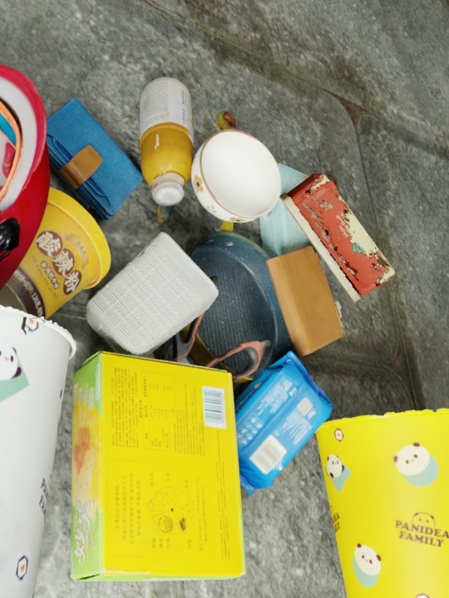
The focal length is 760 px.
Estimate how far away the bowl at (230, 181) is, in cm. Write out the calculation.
Endpoints: (235, 129), (235, 222)
True span ≈ 11.4 cm
Apparent span = 222 - 129 = 93 px
Distance = focal length * true span / apparent span = 760 * 11.4 / 93 = 93.2 cm
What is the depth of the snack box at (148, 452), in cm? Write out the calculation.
Endpoints: (158, 360), (158, 580)
True span ≈ 21.8 cm
Apparent span = 580 - 360 = 220 px
Distance = focal length * true span / apparent span = 760 * 21.8 / 220 = 75.3 cm
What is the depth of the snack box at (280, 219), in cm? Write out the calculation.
Endpoints: (281, 163), (284, 254)
True span ≈ 13.0 cm
Apparent span = sqrt((284 - 281)^2 + (254 - 163)^2) = 91 px
Distance = focal length * true span / apparent span = 760 * 13.0 / 91 = 108.6 cm
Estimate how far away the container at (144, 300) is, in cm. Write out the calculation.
Endpoints: (108, 341), (193, 260)
True span ≈ 12.6 cm
Apparent span = sqrt((193 - 108)^2 + (341 - 260)^2) = 117 px
Distance = focal length * true span / apparent span = 760 * 12.6 / 117 = 81.8 cm
